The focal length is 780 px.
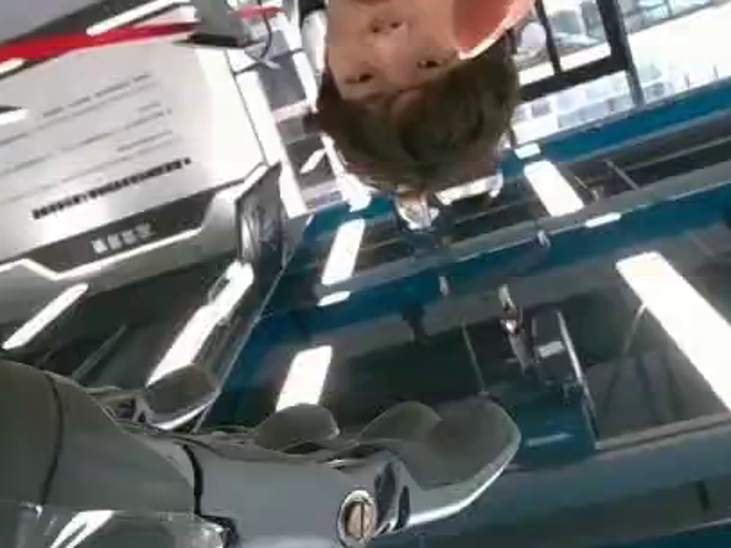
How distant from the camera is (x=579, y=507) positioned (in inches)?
94.02

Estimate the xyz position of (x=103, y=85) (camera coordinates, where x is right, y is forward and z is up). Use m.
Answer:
(-2.263, 6.455, 1.626)

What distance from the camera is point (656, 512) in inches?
93.43

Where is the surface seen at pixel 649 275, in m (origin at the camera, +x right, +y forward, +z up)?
(1.230, 3.505, -0.002)

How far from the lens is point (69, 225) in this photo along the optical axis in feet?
22.00

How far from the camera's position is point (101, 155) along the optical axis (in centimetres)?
657.9

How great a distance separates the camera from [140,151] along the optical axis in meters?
6.58

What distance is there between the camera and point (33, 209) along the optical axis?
6.67 meters

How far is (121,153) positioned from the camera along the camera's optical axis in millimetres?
6577

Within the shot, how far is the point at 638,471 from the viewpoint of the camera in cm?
234.2

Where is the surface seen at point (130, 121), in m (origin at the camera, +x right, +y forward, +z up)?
(-2.038, 6.519, 1.321)

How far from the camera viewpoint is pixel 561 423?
85.76 inches
